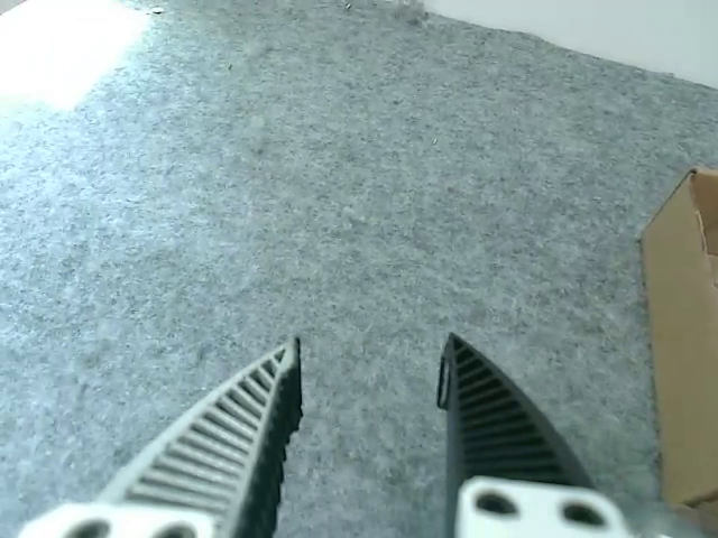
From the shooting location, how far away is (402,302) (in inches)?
9.23

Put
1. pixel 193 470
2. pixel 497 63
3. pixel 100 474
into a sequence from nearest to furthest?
pixel 193 470
pixel 100 474
pixel 497 63

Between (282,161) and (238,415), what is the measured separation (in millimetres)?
206

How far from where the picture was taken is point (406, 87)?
314 millimetres

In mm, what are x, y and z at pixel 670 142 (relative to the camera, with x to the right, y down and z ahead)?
(178, -75, 289)

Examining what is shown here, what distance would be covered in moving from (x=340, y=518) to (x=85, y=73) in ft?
1.01

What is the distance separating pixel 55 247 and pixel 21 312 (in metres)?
0.04

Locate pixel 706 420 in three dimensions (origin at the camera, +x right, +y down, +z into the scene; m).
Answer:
(0.125, 0.053, 0.181)

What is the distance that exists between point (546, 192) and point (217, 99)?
0.20 m

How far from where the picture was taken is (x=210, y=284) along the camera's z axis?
241 mm

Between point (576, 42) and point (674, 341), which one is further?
point (576, 42)

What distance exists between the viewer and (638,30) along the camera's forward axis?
14.03 inches

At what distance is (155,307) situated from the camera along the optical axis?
9.23 inches

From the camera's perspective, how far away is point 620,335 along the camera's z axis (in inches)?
8.80

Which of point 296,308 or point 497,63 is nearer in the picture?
point 296,308

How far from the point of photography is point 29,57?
13.18 inches

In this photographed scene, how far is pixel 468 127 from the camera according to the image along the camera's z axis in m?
0.30

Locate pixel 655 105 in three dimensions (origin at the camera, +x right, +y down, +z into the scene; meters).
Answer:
(0.178, -0.101, 0.303)

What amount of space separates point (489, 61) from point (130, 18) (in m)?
0.25

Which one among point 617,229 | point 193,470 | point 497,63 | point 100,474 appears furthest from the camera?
point 497,63

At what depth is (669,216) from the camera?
248 millimetres

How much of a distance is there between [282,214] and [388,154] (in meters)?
0.07

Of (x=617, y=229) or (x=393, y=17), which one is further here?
(x=393, y=17)
